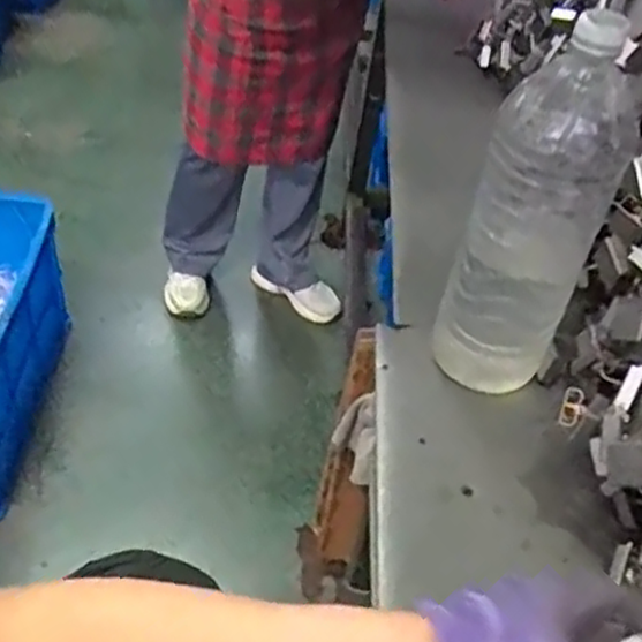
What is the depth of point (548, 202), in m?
0.565
